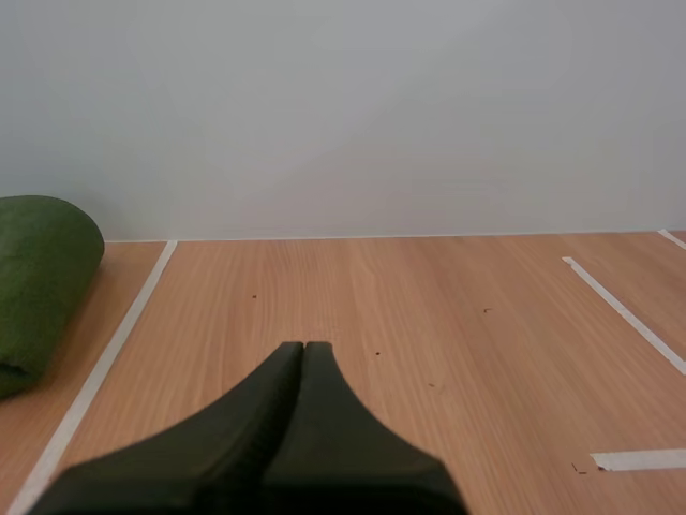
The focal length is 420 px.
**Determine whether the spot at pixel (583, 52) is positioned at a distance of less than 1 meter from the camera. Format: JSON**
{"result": true}

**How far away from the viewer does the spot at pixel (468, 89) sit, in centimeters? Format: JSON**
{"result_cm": 42.8}

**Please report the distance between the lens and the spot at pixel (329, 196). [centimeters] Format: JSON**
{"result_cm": 47.5}

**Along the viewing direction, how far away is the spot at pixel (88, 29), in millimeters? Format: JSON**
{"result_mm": 372}

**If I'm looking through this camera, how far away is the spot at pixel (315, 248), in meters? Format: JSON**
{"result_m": 0.474}

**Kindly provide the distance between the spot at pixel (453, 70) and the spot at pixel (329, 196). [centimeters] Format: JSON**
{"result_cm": 18.4}

